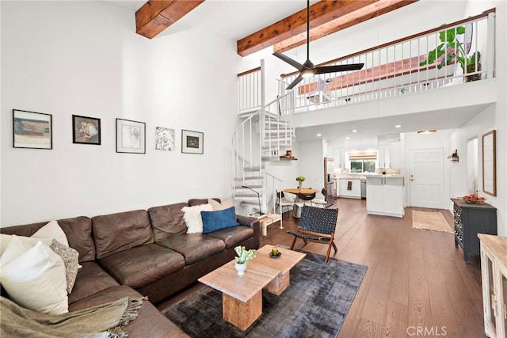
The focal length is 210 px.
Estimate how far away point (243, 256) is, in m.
2.027
